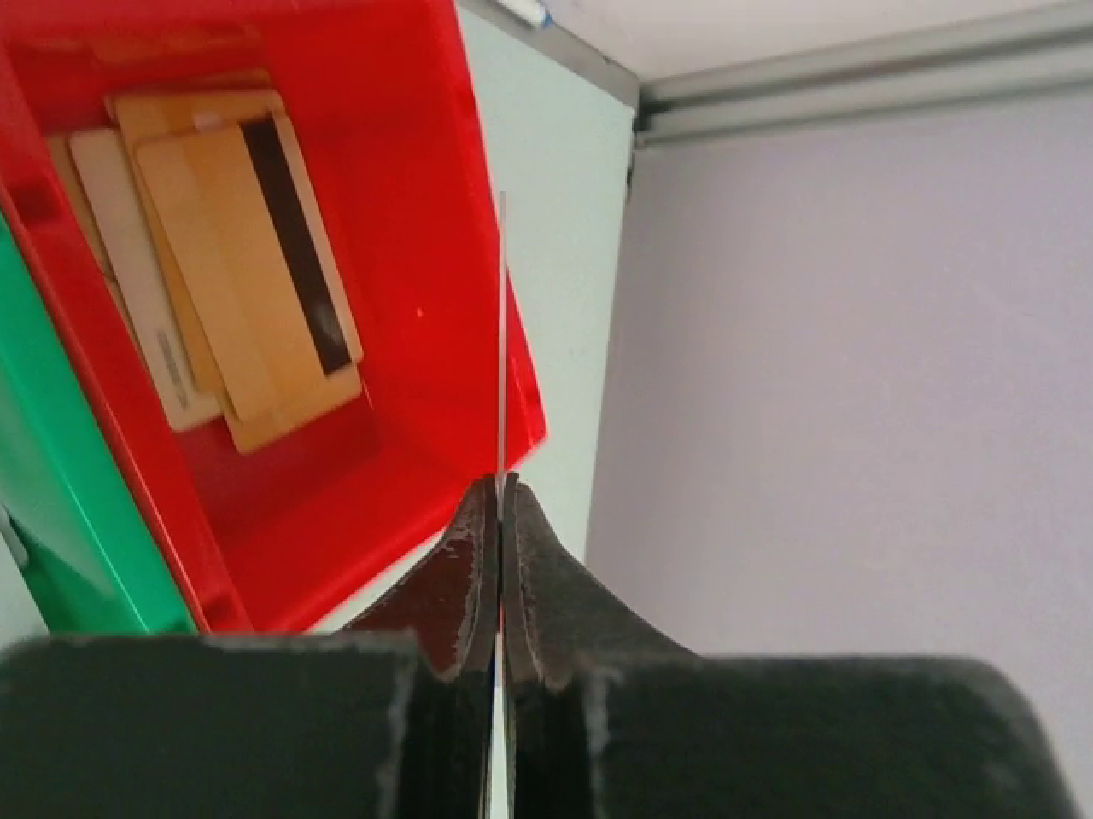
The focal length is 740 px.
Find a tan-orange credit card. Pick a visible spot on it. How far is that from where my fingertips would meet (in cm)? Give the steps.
Where the fingertips would meet: at (498, 493), depth ≈ 14.9 cm
Tan-orange credit card: at (99, 157), depth ≈ 20.0 cm
Forward = object depth - fingertip depth = 20.0 - 14.9 = 5.1 cm
Right of the fingertips ≈ -11.0 cm
Down from the fingertips ≈ -8.6 cm
Total distance = √(forward² + right² + down²) = √(5.1² + (-11.0)² + (-8.6)²) = 14.9 cm
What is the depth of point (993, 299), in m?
0.327
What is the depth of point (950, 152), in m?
0.336
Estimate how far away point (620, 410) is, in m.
0.460
